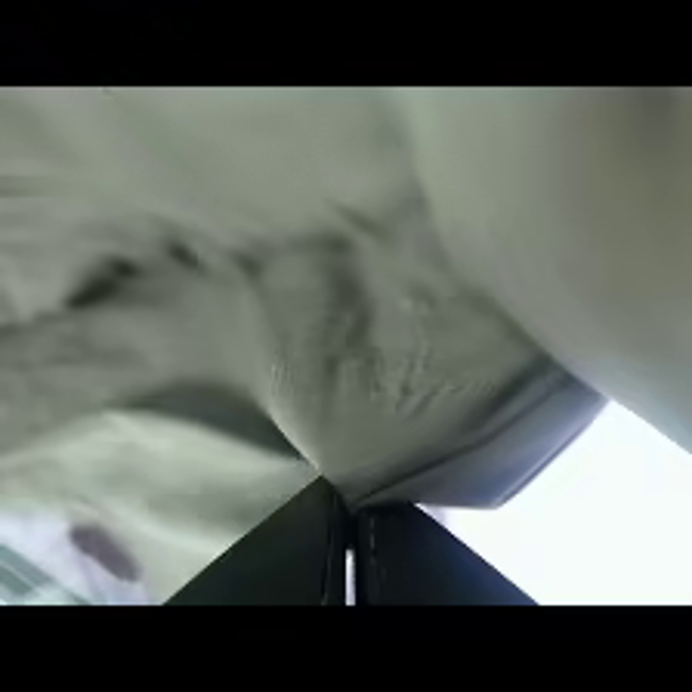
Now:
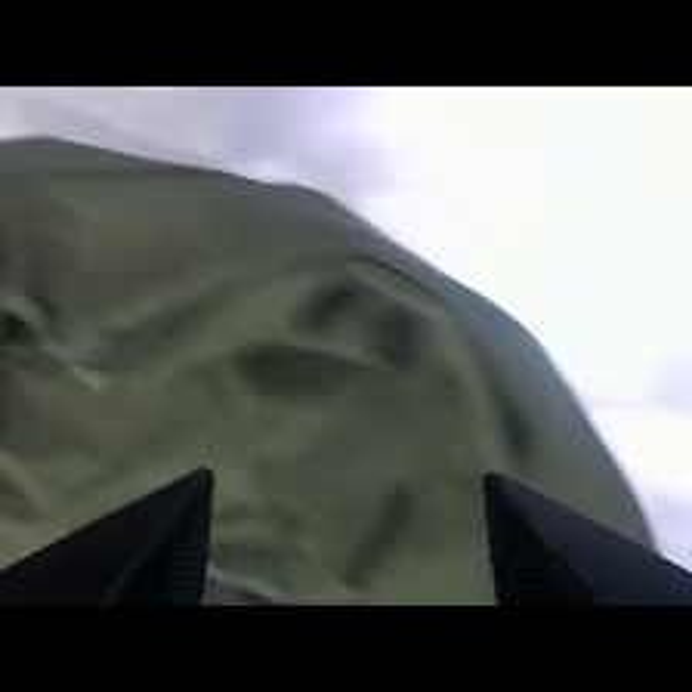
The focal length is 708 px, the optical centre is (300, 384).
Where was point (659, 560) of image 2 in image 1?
on the gripper
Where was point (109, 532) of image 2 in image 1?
on the gripper
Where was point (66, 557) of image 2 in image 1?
on the gripper
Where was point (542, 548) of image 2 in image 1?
on the gripper
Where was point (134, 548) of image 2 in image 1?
on the gripper
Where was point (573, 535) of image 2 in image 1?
on the gripper
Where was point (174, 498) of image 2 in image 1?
on the gripper
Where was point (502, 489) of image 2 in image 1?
on the gripper
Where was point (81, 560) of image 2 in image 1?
on the gripper
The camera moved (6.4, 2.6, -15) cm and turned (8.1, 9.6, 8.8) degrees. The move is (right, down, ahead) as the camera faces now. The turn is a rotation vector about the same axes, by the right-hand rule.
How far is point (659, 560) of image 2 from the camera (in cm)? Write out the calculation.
Match in image 1: it moves with the camera, so can't triangulate
Depth by eye ≈ 11.5 cm
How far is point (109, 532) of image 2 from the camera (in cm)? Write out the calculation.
Match in image 1: it moves with the camera, so can't triangulate
Depth by eye ≈ 12.5 cm
